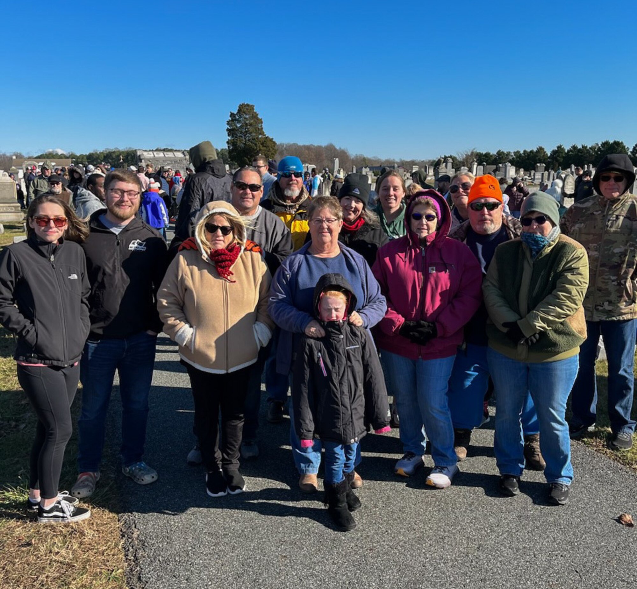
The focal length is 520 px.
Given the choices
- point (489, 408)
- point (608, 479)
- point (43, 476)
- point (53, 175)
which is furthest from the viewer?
point (53, 175)

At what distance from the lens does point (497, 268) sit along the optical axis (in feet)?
11.8

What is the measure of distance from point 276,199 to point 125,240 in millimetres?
1751

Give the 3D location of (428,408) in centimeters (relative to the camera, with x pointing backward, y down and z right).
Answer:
(-365, 79, 77)

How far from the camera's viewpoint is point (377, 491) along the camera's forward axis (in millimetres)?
3645

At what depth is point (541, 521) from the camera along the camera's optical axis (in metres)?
3.30

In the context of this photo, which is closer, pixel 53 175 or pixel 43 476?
pixel 43 476

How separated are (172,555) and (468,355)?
93.4 inches

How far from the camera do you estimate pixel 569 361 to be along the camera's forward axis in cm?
338

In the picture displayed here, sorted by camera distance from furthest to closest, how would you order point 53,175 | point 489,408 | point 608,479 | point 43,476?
1. point 53,175
2. point 489,408
3. point 608,479
4. point 43,476

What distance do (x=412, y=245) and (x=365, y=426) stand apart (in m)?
1.27

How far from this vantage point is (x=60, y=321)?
3055 mm

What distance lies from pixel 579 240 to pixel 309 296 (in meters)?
2.42

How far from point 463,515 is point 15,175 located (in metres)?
41.8

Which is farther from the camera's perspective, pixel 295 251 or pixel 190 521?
pixel 295 251

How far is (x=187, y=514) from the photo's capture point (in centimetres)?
335

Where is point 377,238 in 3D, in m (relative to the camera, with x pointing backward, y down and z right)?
(-4.29, -0.46, 0.49)

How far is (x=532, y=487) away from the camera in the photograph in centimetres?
368

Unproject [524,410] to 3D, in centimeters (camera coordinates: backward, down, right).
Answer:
(-405, 90, 160)

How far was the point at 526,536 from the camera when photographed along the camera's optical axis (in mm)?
3139

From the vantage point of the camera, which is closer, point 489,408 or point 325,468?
point 325,468

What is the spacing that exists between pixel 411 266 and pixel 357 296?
450mm

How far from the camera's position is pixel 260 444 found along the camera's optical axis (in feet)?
14.2
